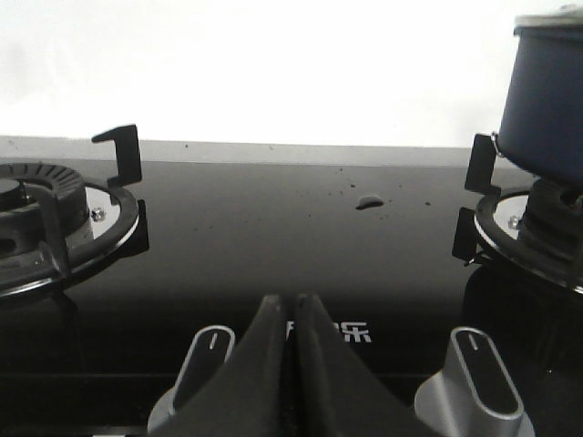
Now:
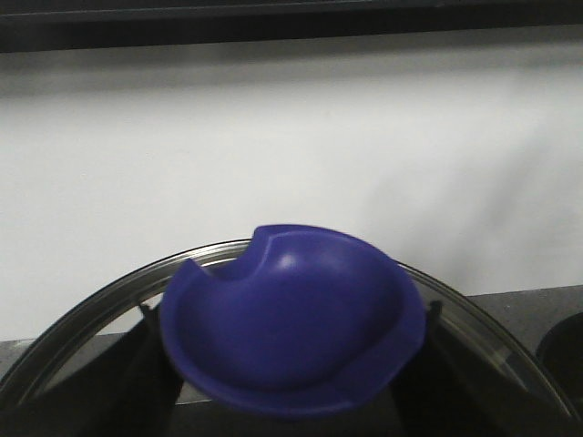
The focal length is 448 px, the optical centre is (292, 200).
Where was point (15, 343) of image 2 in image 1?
[67, 139]
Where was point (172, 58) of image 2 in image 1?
out of view
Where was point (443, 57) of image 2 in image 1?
out of view
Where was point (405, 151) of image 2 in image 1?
out of view
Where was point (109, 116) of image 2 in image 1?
out of view
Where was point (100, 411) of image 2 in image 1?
on the gripper
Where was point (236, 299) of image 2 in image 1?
out of view
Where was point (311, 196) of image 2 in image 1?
[334, 18]
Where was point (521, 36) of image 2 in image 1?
out of view
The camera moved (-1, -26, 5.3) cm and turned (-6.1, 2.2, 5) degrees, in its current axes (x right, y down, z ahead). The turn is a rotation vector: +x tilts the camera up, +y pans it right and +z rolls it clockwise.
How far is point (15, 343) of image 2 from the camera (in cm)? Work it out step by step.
Same point in image 1: (67, 139)
Lens distortion: small
Without the rotation = (67, 139) rotated by (6.1, -2.2, -5) degrees = (34, 109)
Parallax in y = 109 - 343 = -234 px
Pixels from centre = 109 - 200 = -91 px
Depth = (focal length * move down - pixels from centre * move ahead) / parallax = (448 * (-26) - (-91) * 5.3) / (-234) = (-11648 - (-482.3)) / (-234) = -11165.7 / (-234) = 47.7 cm
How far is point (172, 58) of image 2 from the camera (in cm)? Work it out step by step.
Same point in image 1: out of view, so can't triangulate
Depth by eye: about 35.7 cm
